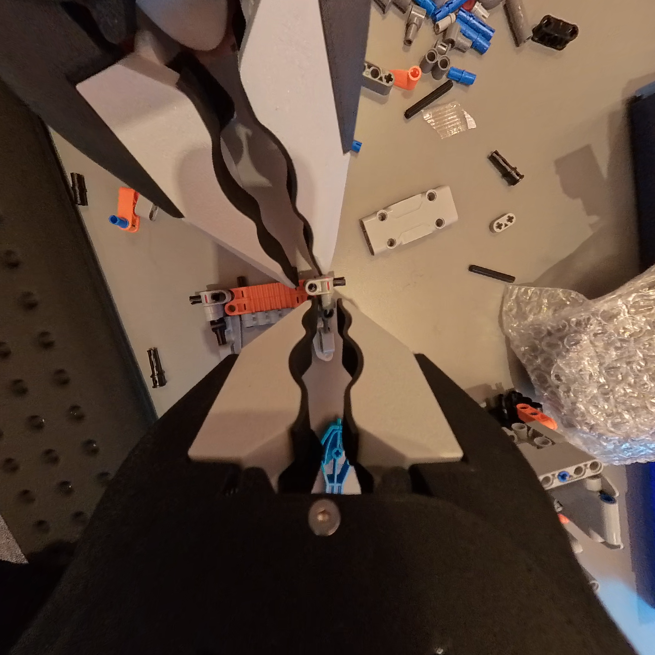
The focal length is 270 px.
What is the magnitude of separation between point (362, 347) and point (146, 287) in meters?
0.145

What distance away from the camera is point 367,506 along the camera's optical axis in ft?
0.167

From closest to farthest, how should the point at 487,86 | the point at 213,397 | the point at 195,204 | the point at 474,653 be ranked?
1. the point at 474,653
2. the point at 213,397
3. the point at 195,204
4. the point at 487,86

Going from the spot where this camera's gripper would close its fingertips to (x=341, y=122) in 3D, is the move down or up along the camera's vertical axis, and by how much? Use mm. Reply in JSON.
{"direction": "up", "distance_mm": 51}

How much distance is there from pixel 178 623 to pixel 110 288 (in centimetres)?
18.1

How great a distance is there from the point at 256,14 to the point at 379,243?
0.115 metres

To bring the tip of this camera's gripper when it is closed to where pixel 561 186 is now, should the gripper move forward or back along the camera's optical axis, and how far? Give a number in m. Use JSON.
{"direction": "forward", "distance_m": 0.026}

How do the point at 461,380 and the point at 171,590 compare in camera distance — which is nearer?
the point at 171,590

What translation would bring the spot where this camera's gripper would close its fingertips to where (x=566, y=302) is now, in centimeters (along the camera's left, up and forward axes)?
(-14.2, 0.0, 1.2)

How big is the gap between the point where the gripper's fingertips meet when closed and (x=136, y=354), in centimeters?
12.7

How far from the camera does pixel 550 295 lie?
0.169 meters

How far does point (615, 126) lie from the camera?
0.174 m

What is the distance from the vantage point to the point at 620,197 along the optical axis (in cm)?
18.2

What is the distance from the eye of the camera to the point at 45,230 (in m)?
0.143

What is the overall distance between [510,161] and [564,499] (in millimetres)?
206

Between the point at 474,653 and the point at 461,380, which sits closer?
the point at 474,653

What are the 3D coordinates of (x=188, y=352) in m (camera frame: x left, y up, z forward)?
(0.089, -0.016, 0.176)

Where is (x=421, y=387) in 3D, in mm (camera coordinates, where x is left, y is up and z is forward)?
(-28, -18, 82)

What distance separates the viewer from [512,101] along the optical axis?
167 mm

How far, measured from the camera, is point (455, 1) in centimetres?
15.0

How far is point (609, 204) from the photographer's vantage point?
7.19 inches

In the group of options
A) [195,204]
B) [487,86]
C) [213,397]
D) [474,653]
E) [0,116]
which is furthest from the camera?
[487,86]

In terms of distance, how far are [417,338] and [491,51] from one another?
0.176 meters

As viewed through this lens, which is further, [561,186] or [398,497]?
[561,186]

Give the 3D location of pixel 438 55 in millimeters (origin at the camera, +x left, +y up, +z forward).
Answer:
(-62, 151, 153)

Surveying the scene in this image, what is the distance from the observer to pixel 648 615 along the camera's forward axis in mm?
246

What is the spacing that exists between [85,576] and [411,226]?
0.184 metres
